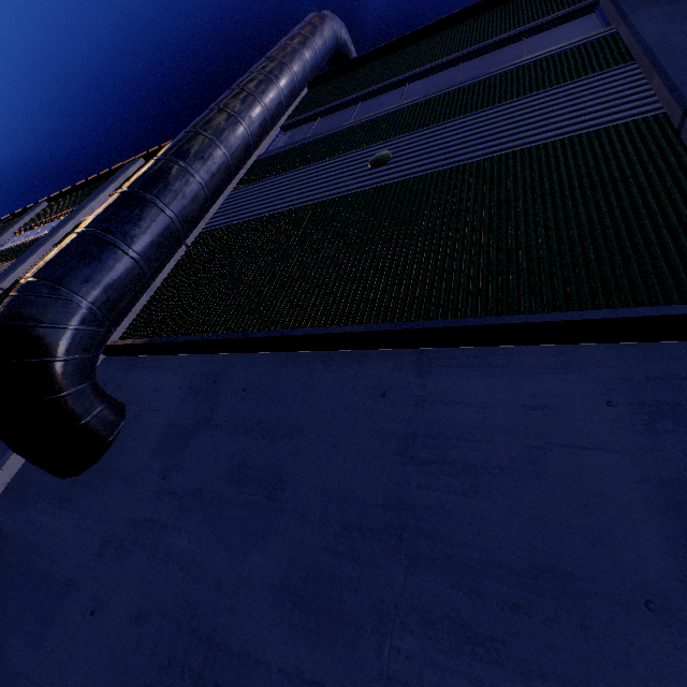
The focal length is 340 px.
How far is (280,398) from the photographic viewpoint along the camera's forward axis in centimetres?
327

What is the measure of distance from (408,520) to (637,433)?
57.0 inches

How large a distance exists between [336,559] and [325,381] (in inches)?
56.0

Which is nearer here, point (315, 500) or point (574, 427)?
point (574, 427)

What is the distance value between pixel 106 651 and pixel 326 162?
275 inches

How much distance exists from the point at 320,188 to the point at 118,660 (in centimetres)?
605

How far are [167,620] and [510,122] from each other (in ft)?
21.3

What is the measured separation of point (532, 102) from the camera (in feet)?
15.8

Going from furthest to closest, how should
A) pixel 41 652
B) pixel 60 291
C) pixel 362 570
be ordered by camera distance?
pixel 60 291 > pixel 41 652 > pixel 362 570

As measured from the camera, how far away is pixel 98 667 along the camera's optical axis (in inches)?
94.6

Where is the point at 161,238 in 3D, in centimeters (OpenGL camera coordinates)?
(-236, 136, -446)

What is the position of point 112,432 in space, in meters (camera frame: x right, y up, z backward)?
(-2.59, -0.99, -3.84)

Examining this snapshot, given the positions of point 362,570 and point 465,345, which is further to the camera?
point 465,345

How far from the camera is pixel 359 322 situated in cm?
348

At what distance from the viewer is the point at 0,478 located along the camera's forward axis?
411 centimetres

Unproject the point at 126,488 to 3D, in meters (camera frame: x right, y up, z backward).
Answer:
(-2.11, -1.41, -3.34)

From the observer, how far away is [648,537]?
173cm

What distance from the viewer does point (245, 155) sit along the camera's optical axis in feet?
19.6

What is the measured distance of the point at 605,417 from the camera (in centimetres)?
212

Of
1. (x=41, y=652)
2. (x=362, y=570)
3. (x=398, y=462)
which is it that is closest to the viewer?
(x=362, y=570)

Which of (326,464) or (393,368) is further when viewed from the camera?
(393,368)

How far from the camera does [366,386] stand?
9.71 feet

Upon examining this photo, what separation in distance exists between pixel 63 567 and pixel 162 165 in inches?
187
